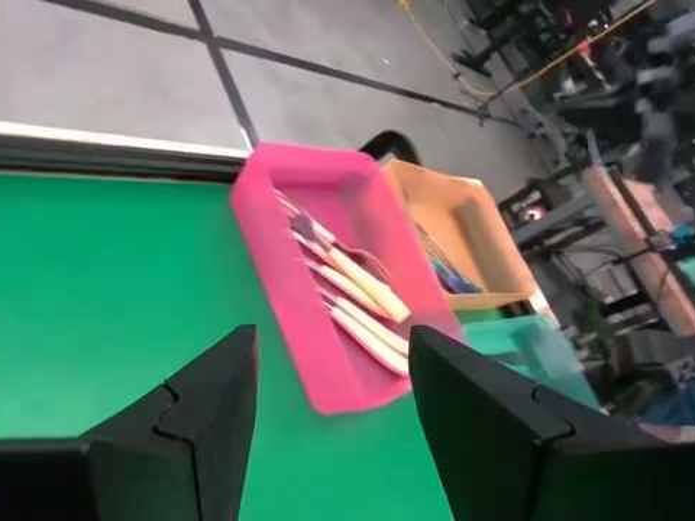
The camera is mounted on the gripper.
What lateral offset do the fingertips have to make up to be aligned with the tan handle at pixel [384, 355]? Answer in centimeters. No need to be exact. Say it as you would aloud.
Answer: Nine centimetres to the right.
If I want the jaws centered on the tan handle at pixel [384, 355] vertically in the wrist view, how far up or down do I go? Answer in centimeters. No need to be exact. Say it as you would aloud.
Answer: Twenty centimetres down.
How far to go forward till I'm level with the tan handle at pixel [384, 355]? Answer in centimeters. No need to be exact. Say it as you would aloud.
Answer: Thirty-three centimetres.
